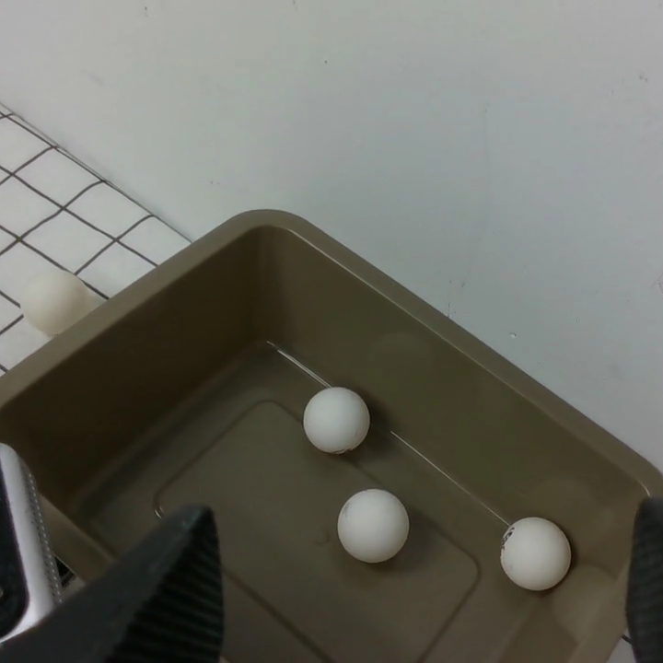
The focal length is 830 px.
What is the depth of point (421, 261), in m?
0.476
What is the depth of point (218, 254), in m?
0.487
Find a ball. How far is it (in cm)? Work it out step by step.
Position in the image: (371, 521)
Edges: (357, 558), (389, 493)
Apparent span = √((389 - 357)² + (558 - 493)²) = 72 px
Real span ≈ 4.0 cm
Distance from the camera = focal length × real span / apparent span = 830 × 4.0 / 72 = 46.1 cm
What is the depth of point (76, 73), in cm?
57.0
